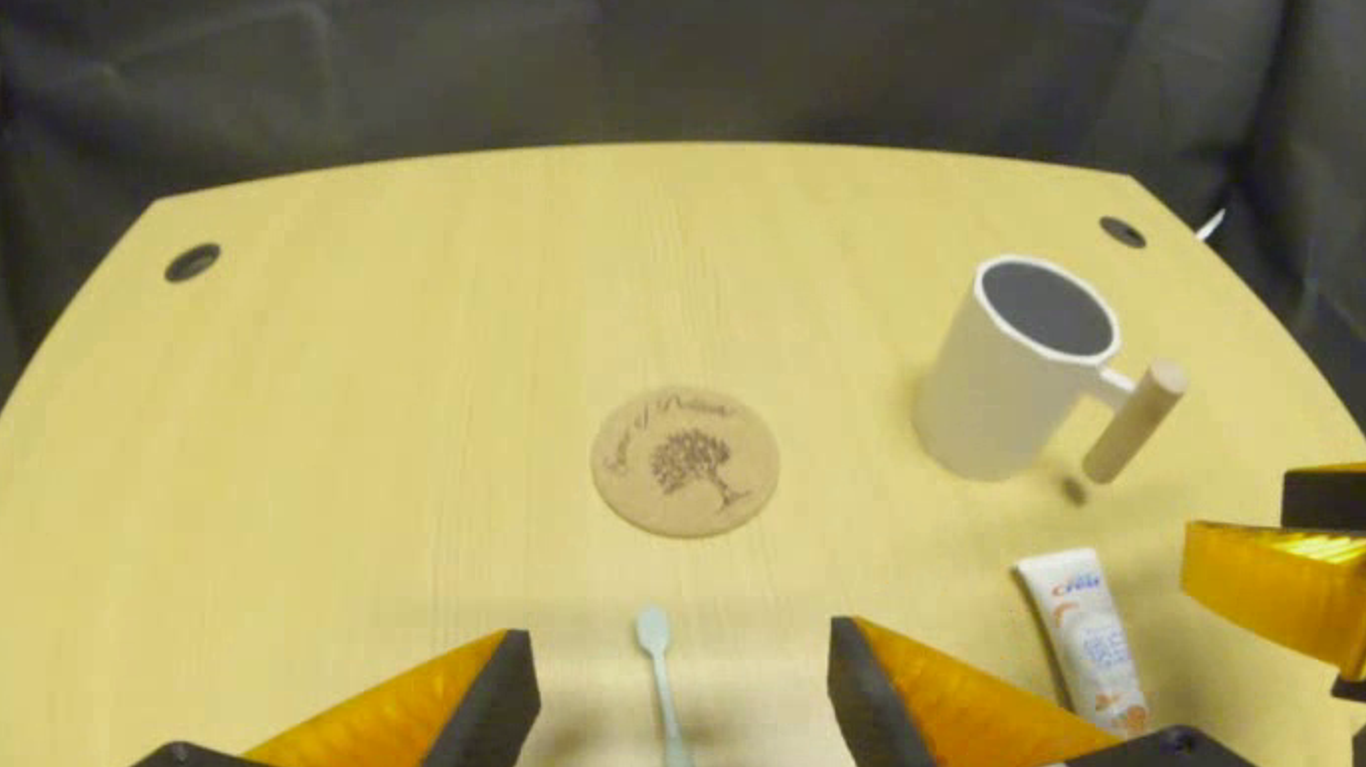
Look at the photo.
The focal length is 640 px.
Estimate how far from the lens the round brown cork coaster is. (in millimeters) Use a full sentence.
The round brown cork coaster lies at roughly 354 mm from the camera.
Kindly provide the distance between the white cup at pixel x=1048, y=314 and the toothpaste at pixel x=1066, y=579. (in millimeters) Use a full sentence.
Between the white cup at pixel x=1048, y=314 and the toothpaste at pixel x=1066, y=579, the distance is 168 mm.
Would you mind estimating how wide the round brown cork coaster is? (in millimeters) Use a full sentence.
The physical width of the round brown cork coaster comes out to 104 mm.
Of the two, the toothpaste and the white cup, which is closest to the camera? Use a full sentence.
Of the toothpaste and the white cup, the shallower in depth is the toothpaste.
